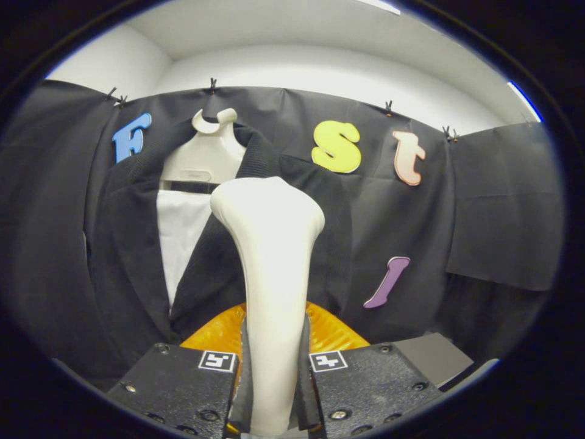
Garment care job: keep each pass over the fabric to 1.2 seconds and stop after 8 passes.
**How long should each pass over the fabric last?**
1.2 seconds

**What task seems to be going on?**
A handheld tool seems to be in use near a hanging garment, perhaps to steam it.

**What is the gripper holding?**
It is holding a long, smooth white object with a wide, rounded top.

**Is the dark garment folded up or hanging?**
Hanging on a hanger

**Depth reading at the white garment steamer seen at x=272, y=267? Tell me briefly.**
It's roughly 11.3 cm from the lens.

